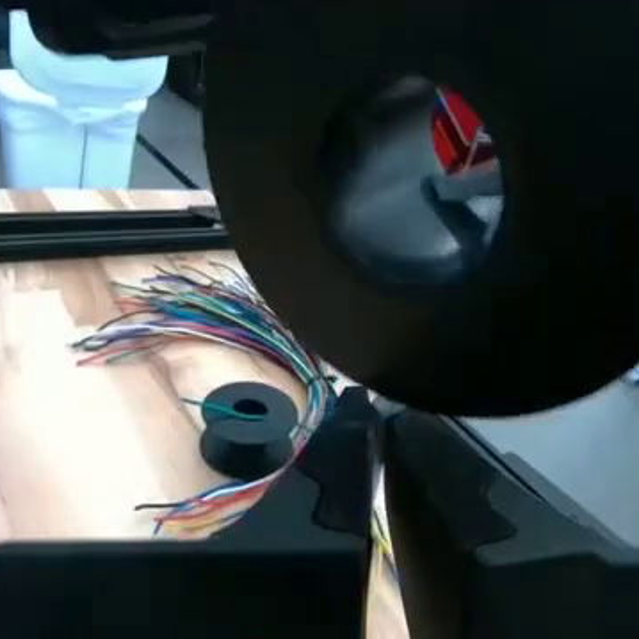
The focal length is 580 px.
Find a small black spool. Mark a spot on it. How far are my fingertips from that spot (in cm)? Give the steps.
Where the fingertips would meet: at (379, 419), depth ~ 10.9 cm
Small black spool: at (246, 444), depth ~ 37.6 cm
Ahead = object depth - fingertip depth = 37.6 - 10.9 = 26.7 cm
Right of the fingertips ~ -6.1 cm
Down from the fingertips ~ 6.2 cm
Total distance = sqrt(ahead**2 + right**2 + down**2) = sqrt(26.7**2 + (-6.1)**2 + 6.2**2) = 28.1 cm
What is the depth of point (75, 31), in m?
0.096
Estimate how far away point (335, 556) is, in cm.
3.5
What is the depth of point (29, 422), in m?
0.392
